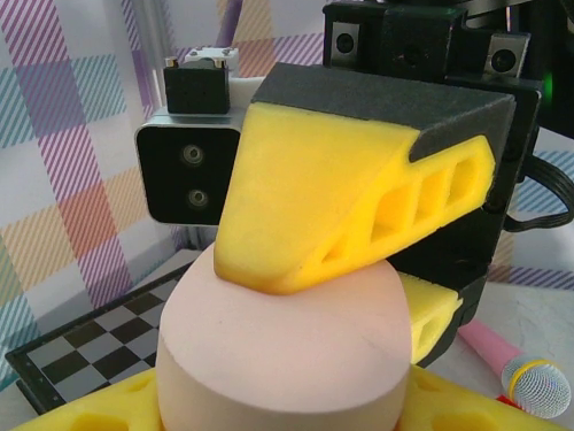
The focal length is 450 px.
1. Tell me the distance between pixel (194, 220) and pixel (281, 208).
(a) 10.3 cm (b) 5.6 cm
a
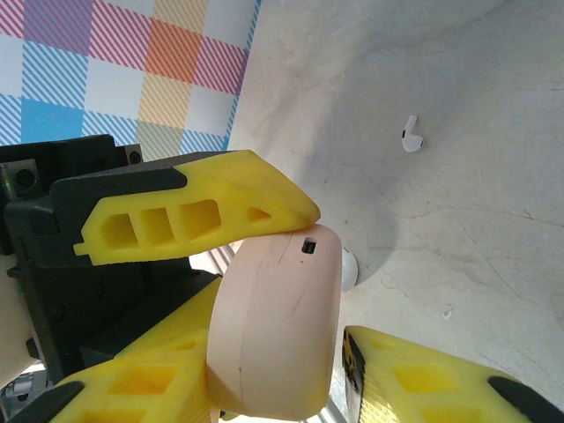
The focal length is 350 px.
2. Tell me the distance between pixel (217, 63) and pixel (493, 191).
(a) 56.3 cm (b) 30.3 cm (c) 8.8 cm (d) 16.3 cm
a
